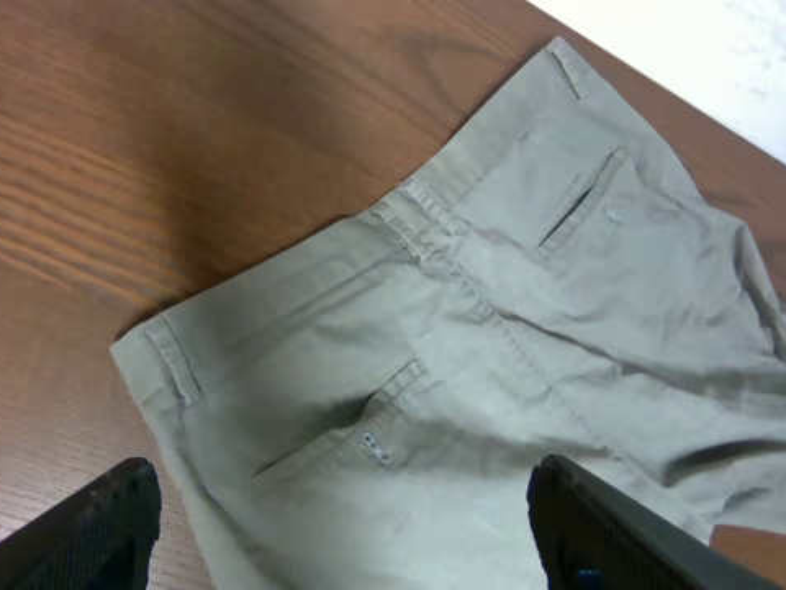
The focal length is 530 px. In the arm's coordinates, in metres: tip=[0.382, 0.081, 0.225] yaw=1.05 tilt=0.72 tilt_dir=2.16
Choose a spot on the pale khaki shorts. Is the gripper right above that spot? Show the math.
Pale khaki shorts: at (533, 313)
Spot straight below the gripper: (199, 416)
Offset right in the image ≈ 0.242 m
Offset up in the image ≈ 0.075 m
Image right, in the arm's axes = (cos(yaw), sin(yaw)) = (cos(1.05), sin(1.05)) = (0.498, 0.867)
Image up, in the arm's axes = (-sin(yaw), cos(yaw)) = (-0.867, 0.498)
Move = offset right · image right + offset up · image up = 0.242 · (0.498, 0.867) + 0.075 · (-0.867, 0.498) = (0.055, 0.247) m
Target = tip + move = (0.382, 0.081) + (0.055, 0.247) = (0.437, 0.328) m
Distance to move = √(0.055² + 0.247²) = 0.253 m
Lined up (within 0.02 m)? 0.253 ≥ 0.02, so no
